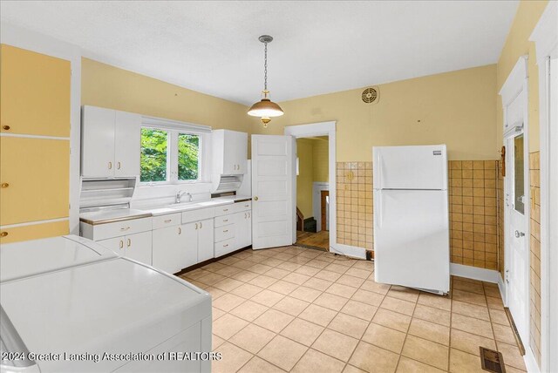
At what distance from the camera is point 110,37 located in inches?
105

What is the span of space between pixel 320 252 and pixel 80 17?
4.20 m

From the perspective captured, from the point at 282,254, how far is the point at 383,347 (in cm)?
245

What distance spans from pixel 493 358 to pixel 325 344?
123 cm

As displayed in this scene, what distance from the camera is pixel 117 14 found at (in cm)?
229

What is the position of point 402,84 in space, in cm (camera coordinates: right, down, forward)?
(177, -146, 389)

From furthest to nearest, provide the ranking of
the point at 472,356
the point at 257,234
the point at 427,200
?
the point at 257,234
the point at 427,200
the point at 472,356

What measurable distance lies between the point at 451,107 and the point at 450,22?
1.43 meters

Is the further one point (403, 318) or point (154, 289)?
point (403, 318)

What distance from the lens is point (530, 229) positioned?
1881 millimetres

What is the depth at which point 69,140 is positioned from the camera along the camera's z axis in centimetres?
260

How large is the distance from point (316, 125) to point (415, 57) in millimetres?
1855

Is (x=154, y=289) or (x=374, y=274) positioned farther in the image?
(x=374, y=274)

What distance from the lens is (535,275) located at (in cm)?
177

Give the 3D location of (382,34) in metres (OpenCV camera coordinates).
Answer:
(1.00, -1.47, 2.62)

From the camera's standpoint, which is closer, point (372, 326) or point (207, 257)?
point (372, 326)

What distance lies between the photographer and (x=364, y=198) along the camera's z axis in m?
4.20

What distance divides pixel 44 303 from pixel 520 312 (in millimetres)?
3110

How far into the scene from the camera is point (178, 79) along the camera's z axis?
3877 millimetres

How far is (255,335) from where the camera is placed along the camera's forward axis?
231 centimetres

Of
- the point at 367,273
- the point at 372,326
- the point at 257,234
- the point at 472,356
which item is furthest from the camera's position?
the point at 257,234

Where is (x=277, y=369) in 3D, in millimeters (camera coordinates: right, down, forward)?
(-9, 1299, 1919)

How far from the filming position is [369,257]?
4168 mm
